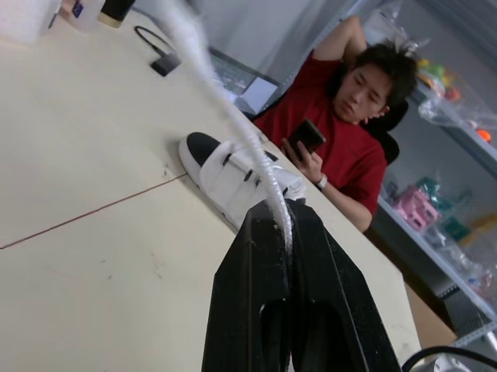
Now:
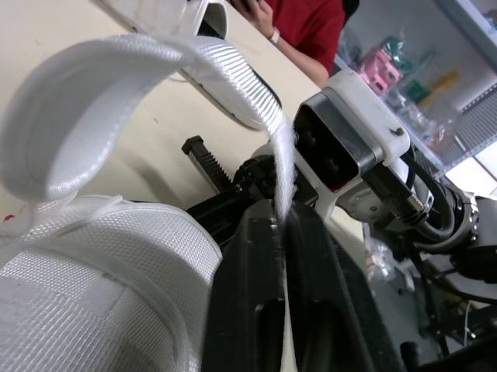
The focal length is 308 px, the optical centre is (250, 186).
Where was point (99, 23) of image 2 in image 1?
[195, 210]
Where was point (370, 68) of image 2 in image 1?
[408, 205]
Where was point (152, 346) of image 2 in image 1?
out of view
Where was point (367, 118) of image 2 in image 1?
out of view
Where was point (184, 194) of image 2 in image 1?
out of view
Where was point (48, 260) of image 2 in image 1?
out of view
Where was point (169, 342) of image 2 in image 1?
out of view
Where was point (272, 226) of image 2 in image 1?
on the gripper
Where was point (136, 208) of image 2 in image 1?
out of view
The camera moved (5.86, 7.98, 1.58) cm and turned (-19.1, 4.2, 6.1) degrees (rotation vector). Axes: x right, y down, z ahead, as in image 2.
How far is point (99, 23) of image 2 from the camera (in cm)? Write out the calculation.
In image 1: (195, 210)
Lens distortion: small
Without the rotation = (195, 210) rotated by (19.1, -4.2, -6.1) degrees = (167, 113)
Disparity in y = 113 - 23 = 90 px
Pixels from centre = 113 - 186 = -73 px
Depth = (focal length * move down - pixels from centre * move ahead) / disparity = (308 * 7.98 - (-73) * 1.58) / 90 = (2457.84 - (-115.34)) / 90 = 2573.18 / 90 = 28.6 cm
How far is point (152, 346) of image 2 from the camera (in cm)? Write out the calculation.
In image 1: out of view, so can't triangulate
Depth: about 10.0 cm
